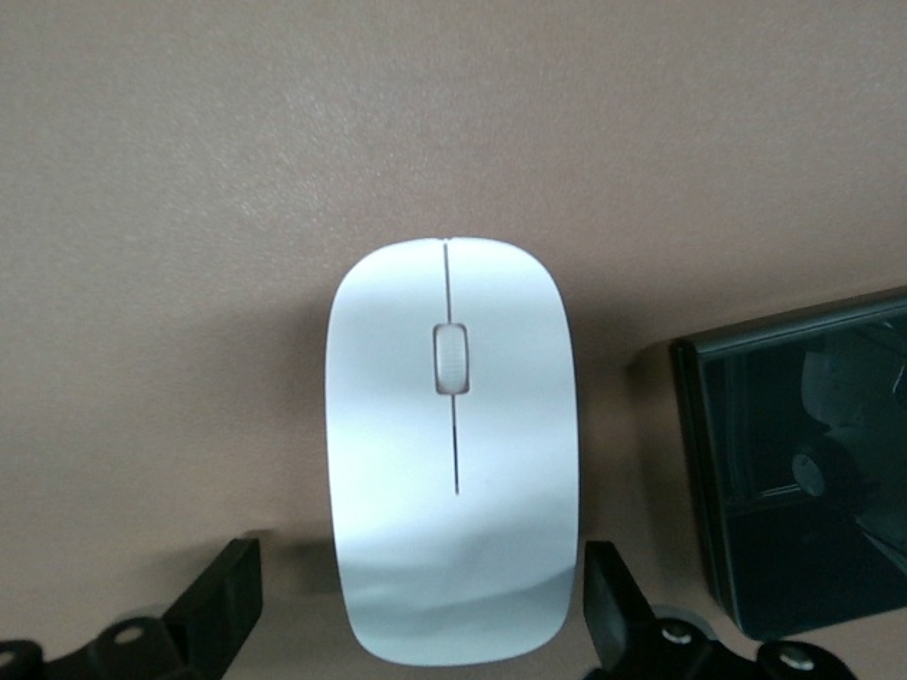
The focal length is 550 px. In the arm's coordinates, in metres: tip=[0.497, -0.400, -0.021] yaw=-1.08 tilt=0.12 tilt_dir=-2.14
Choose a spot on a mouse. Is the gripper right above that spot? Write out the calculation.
Mouse: pixel (451, 451)
Going straight down, the gripper lands at: (423, 553)
Offset right in the picture ≈ 0.008 m
Offset up in the picture ≈ 0.045 m
Picture right, in the arm's axes = (cos(yaw), sin(yaw)) = (cos(-1.08), sin(-1.08)) = (0.471, -0.882)
Picture up, in the arm's axes = (-sin(yaw), cos(yaw)) = (0.882, 0.471)
Move = offset right × picture right + offset up × picture up = 0.008 × (0.471, -0.882) + 0.045 × (0.882, 0.471) = (0.043, 0.014) m
Goal = tip + move = (0.497, -0.400) + (0.043, 0.014) = (0.540, -0.386) m
Distance to move = √(0.043² + 0.014²) = 0.045 m
Lined up (within 0.02 m)? 0.045 ≥ 0.02, so no
